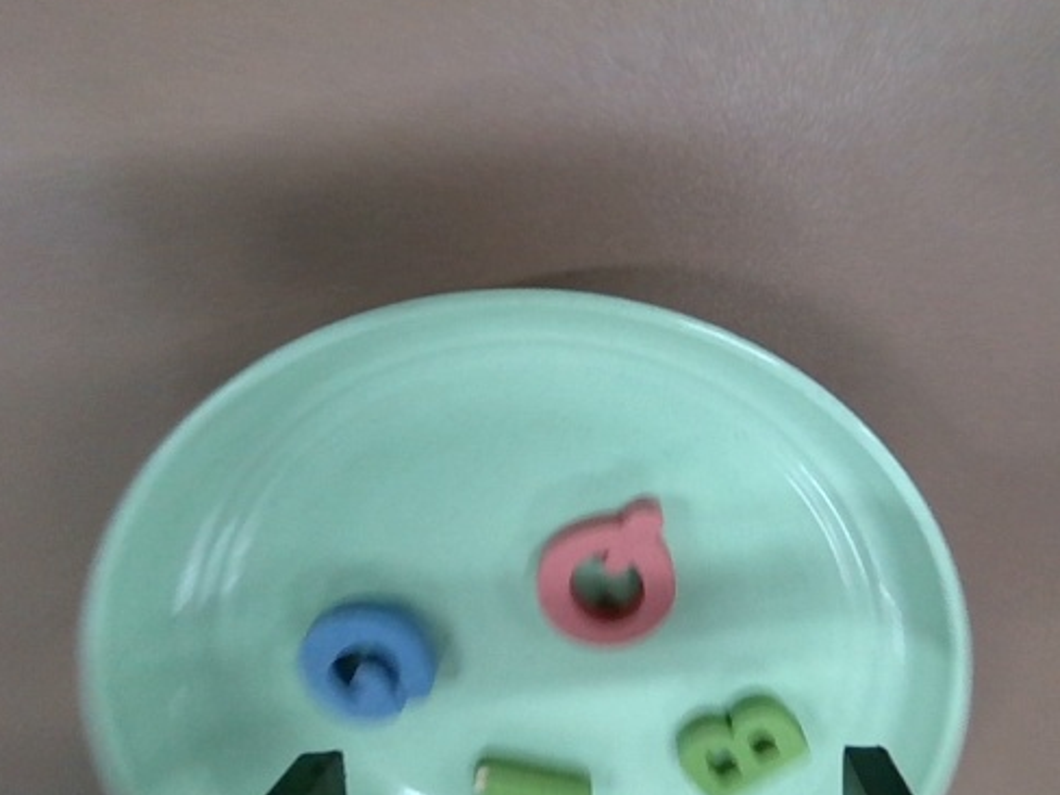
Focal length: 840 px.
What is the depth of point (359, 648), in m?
0.206
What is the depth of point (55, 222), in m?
0.173
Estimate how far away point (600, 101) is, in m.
0.170
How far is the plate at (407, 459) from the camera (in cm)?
18.2
